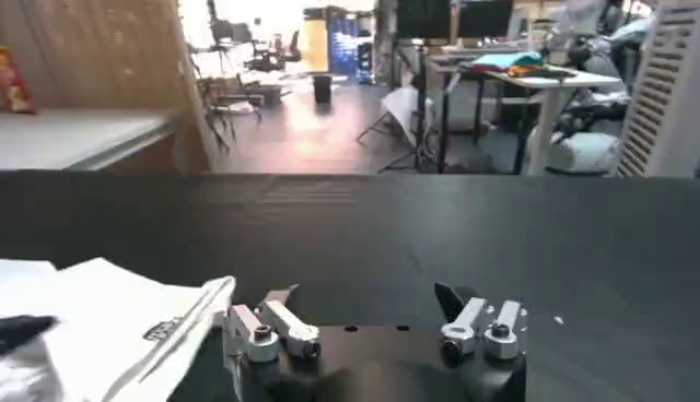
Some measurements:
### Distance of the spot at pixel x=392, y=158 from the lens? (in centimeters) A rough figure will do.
Roughly 308 centimeters.

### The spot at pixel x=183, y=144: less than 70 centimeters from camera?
no

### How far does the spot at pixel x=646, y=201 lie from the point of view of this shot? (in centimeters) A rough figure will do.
It's about 49 centimeters away.

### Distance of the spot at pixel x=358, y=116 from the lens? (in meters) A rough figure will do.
I'd estimate 4.52 meters.

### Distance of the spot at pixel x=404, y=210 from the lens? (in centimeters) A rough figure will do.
It's about 50 centimeters away.

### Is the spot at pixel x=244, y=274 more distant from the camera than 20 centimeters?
yes

